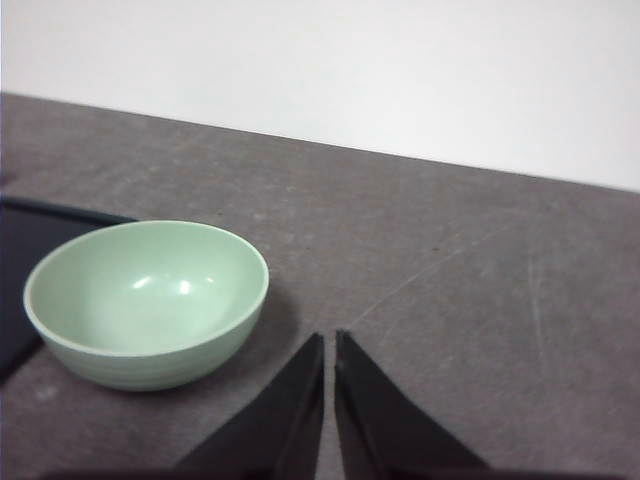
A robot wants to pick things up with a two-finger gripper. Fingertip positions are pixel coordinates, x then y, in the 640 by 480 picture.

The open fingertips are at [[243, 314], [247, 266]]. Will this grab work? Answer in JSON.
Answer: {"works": false, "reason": "slips"}

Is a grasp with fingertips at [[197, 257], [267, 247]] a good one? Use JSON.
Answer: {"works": false, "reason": "finger_hits_object"}

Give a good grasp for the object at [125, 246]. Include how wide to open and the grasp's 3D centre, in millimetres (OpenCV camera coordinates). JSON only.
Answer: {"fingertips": [[206, 298], [281, 279]], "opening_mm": 57, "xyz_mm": [-60, 36, 324]}

